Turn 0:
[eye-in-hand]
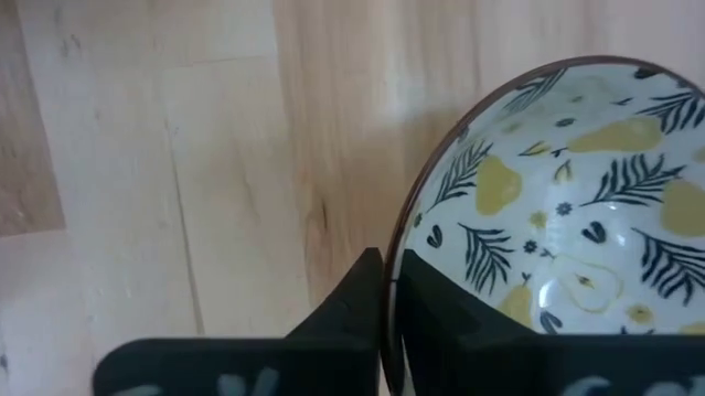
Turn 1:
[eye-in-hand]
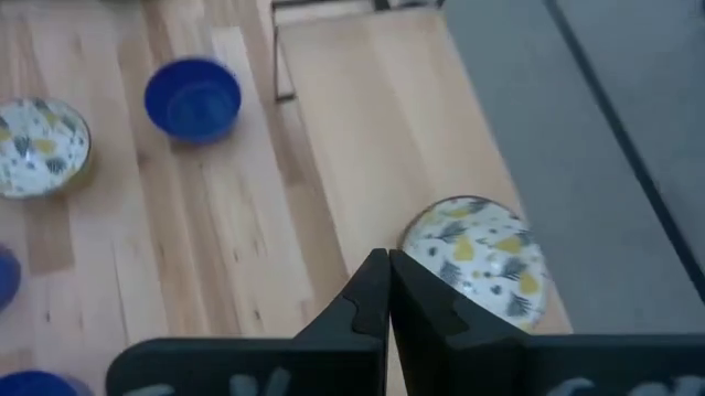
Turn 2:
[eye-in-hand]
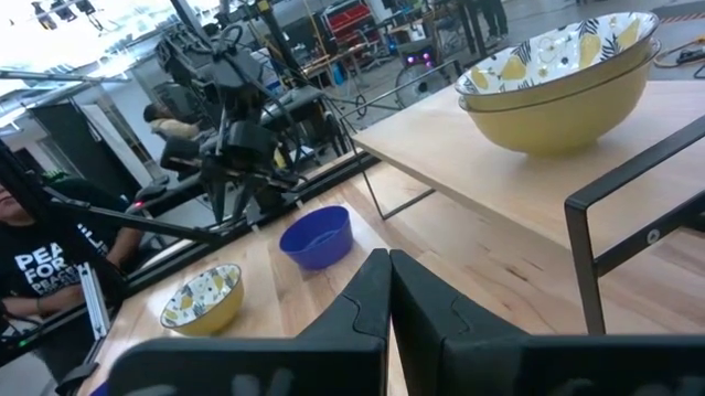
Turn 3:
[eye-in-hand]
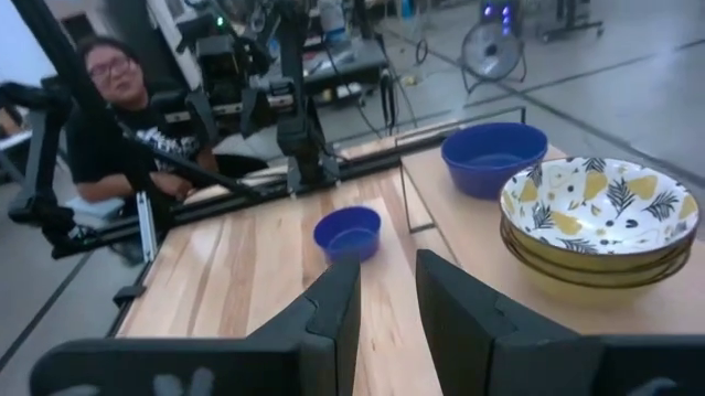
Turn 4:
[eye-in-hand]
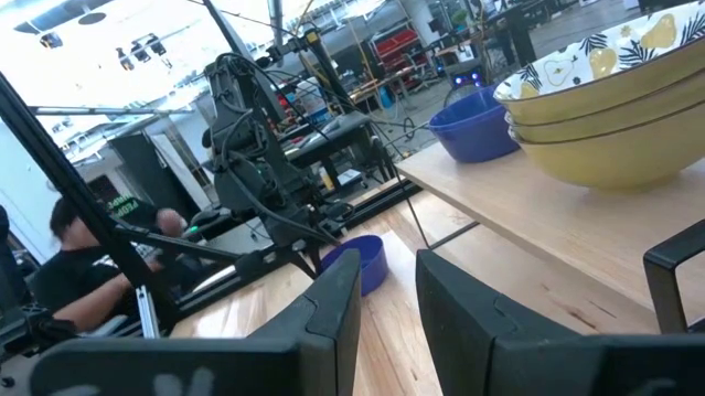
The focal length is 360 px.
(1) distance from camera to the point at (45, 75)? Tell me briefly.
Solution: Roughly 365.5 cm from the viewpoint.
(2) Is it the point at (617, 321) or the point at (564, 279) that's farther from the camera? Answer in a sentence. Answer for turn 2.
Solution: That would be the point at (564, 279).
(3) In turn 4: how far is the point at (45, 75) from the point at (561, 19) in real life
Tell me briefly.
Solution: Somewhere around 544.6 cm.
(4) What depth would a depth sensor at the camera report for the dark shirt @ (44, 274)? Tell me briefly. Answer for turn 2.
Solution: Roughly 73.8 cm.
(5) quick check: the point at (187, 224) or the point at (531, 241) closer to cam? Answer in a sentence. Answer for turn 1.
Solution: The point at (531, 241) sits closer.
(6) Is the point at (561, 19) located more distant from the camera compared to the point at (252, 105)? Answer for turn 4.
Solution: yep
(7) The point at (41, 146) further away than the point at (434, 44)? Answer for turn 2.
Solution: nope
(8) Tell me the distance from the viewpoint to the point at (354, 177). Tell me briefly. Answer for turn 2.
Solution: 82.3 cm.
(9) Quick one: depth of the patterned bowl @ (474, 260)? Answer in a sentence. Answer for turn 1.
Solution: That's 31.7 cm.
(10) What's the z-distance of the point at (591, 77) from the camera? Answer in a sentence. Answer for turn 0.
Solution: I'd estimate 10.4 cm.
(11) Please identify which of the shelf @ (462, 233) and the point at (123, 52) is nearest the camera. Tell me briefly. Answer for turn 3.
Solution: Closer: the shelf @ (462, 233)
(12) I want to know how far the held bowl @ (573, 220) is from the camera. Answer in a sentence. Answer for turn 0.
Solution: I'd say 13.7 cm.
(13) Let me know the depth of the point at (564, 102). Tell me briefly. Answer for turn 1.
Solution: 154.3 cm, roughly.
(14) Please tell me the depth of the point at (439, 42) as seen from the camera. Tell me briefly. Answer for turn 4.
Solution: Roughly 395.8 cm.
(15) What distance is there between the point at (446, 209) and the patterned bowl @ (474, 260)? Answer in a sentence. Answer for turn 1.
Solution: My estimate is 6.2 cm.
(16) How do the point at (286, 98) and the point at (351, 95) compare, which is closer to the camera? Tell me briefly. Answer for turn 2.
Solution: The point at (286, 98).
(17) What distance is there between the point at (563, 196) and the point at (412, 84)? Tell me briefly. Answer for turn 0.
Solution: About 7.1 cm.
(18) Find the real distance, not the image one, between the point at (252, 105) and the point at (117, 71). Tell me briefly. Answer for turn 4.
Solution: ~404.7 cm
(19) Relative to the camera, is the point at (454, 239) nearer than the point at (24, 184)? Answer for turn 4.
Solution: yep
